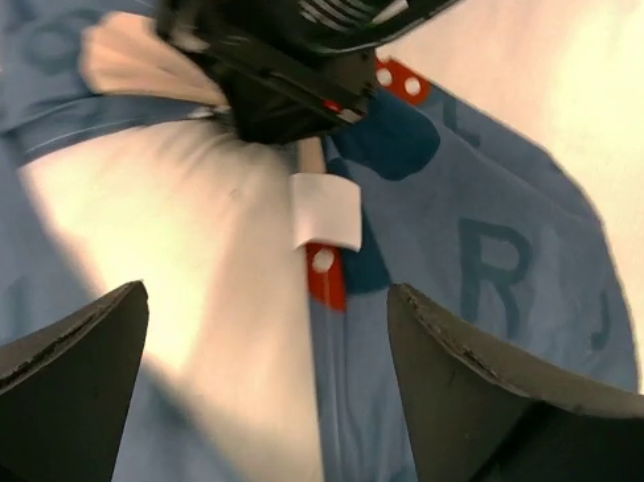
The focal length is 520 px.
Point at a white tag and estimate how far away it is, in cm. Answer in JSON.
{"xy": [328, 200], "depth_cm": 23.2}
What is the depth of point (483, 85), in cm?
33.2
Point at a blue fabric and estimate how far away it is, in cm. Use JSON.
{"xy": [475, 219], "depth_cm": 25.7}
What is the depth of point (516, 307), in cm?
25.4
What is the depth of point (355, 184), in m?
0.243
